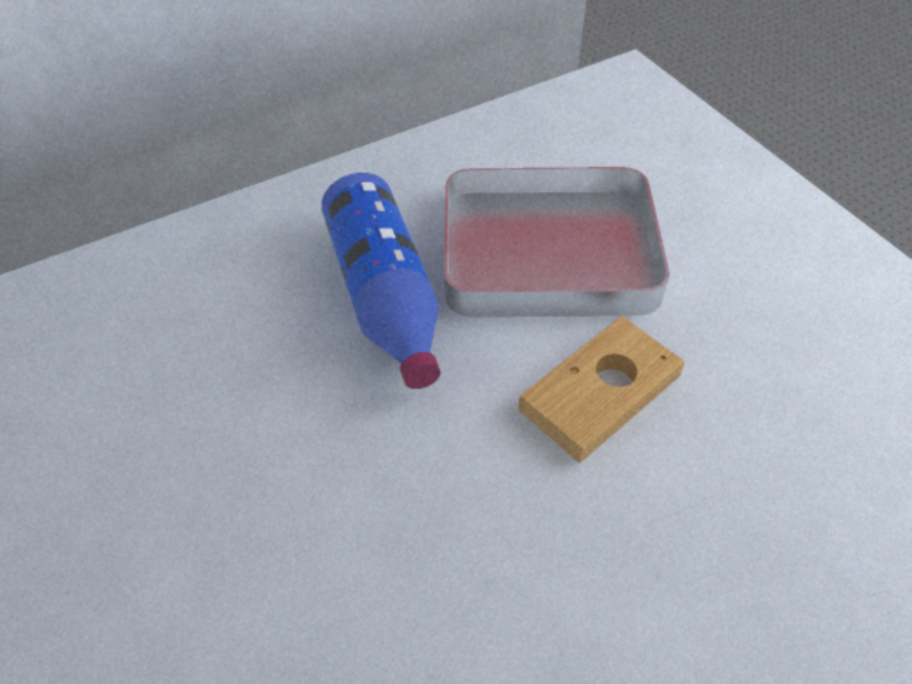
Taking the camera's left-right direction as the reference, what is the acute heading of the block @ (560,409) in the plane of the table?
about 42 degrees
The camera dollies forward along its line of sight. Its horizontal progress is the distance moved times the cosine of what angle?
about 51 degrees
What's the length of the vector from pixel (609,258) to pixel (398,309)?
about 22.5 centimetres
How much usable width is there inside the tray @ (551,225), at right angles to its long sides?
about 15.8 centimetres
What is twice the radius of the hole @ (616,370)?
about 3.3 centimetres
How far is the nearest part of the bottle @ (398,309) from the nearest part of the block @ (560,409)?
about 6.4 centimetres
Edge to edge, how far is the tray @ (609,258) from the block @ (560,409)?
about 1.7 centimetres
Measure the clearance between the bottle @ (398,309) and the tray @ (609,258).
about 1.6 centimetres
